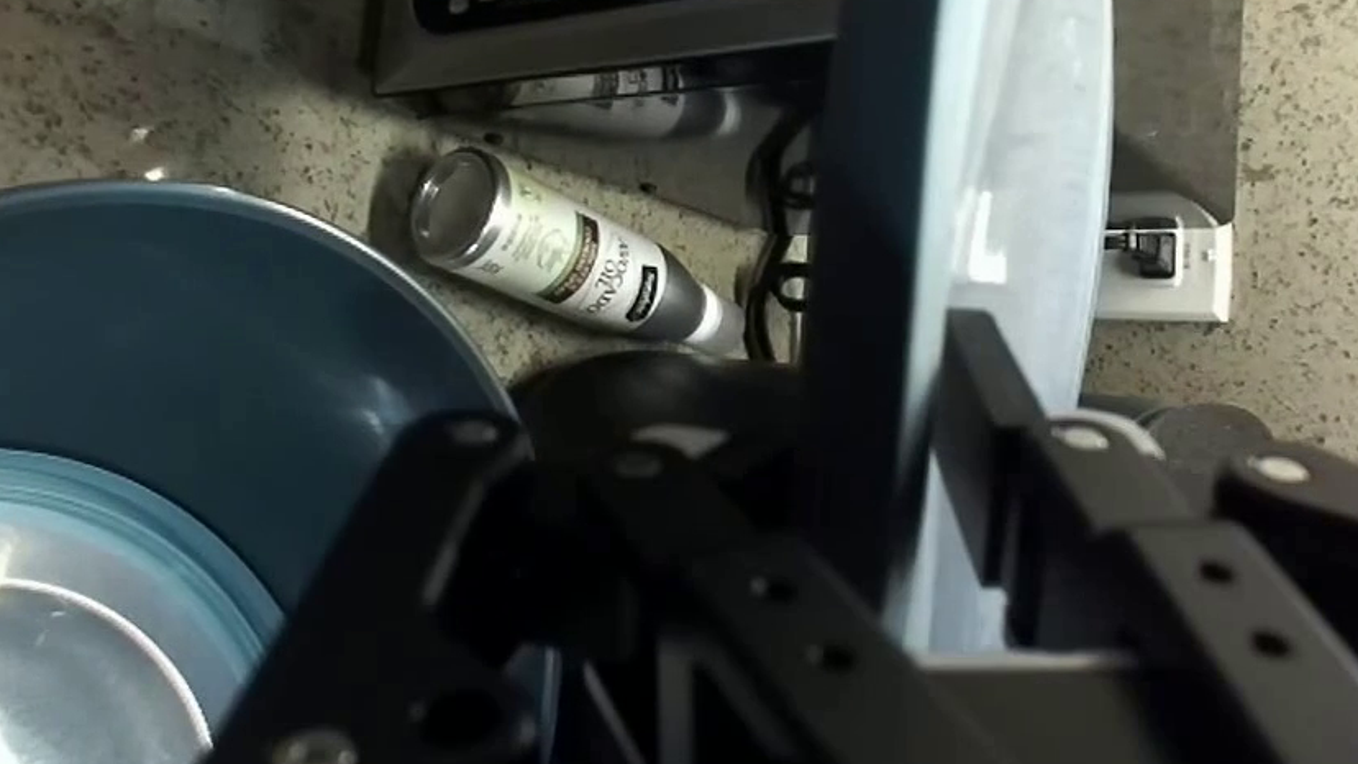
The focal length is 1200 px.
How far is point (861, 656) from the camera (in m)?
0.09
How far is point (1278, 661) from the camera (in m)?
0.09
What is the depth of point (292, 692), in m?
0.09
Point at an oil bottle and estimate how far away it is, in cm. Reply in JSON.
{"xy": [578, 251], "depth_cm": 52.5}
